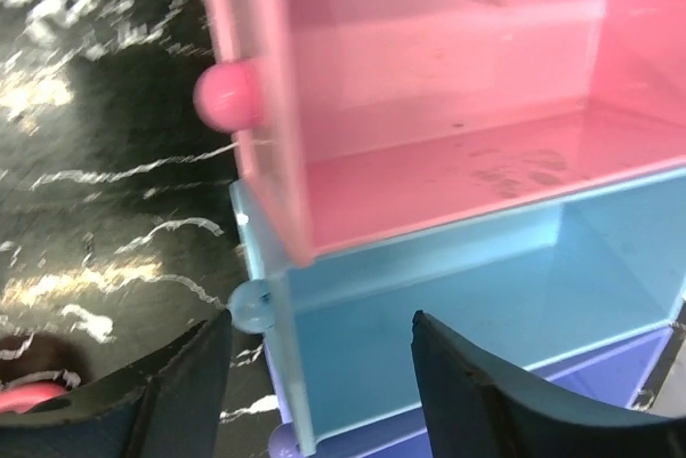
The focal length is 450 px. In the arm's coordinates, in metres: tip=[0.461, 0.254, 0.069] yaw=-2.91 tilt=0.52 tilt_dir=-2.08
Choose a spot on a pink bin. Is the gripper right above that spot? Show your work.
Pink bin: pixel (390, 110)
Spot straight below the gripper: (275, 251)
Gap right in the picture ≈ 0.050 m
Gap up in the picture ≈ 0.057 m
Picture right, in the arm's axes = (cos(yaw), sin(yaw)) = (cos(-2.91), sin(-2.91)) = (-0.973, -0.230)
Picture up, in the arm's axes = (-sin(yaw), cos(yaw)) = (0.230, -0.973)
Move = gap right · picture right + gap up · picture up = 0.050 · (-0.973, -0.230) + 0.057 · (0.230, -0.973) = (-0.036, -0.067) m
Goal = tip + move = (0.461, 0.254) + (-0.036, -0.067) = (0.425, 0.187) m
Distance to move = √((-0.036)² + (-0.067)²) = 0.076 m
Lined up (within 0.02 m)? 0.076 ≥ 0.02, so no
